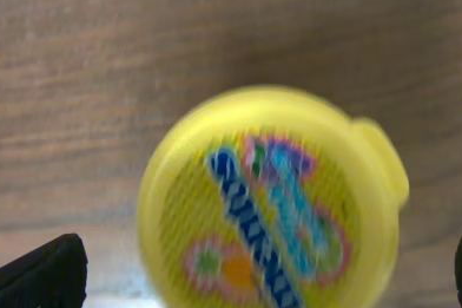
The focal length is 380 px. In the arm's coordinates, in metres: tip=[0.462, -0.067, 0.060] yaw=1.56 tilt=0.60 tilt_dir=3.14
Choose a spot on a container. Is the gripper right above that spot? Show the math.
Container: at (272, 200)
Where the gripper would land: (264, 264)
Error right in the picture ≈ 0.002 m
Error up in the picture ≈ 0.016 m
Picture right, in the arm's axes = (cos(yaw), sin(yaw)) = (cos(1.56), sin(1.56)) = (0.011, 1.000)
Picture up, in the arm's axes = (-sin(yaw), cos(yaw)) = (-1.000, 0.011)
Move = error right × picture right + error up × picture up = 0.002 × (0.011, 1.000) + 0.016 × (-1.000, 0.011) = (-0.016, 0.002) m
Goal = tip + move = (0.462, -0.067) + (-0.016, 0.002) = (0.446, -0.065) m
Distance to move = √((-0.016)² + 0.002²) = 0.016 m
Lined up (within 0.02 m)? 0.016 < 0.02, so yes
